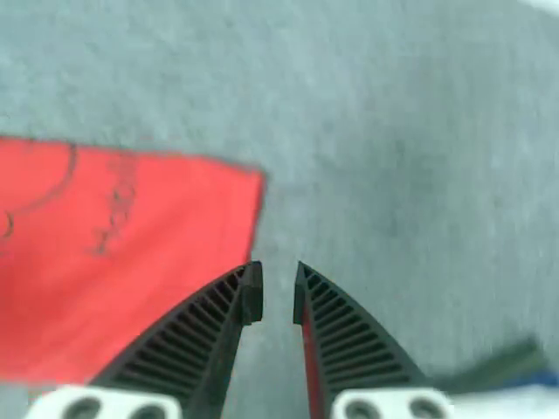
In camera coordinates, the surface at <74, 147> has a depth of 24.3 cm.
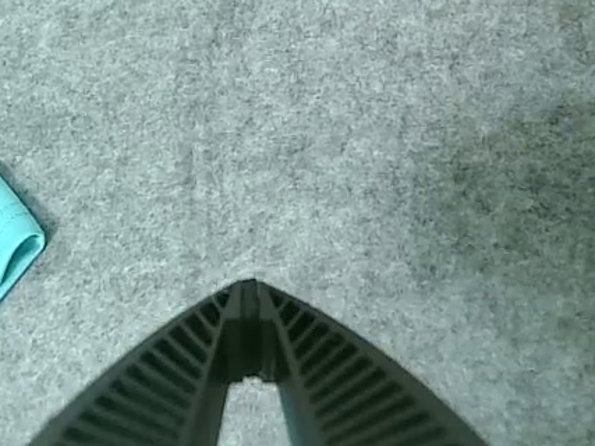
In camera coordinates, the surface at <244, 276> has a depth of 23.4 cm.
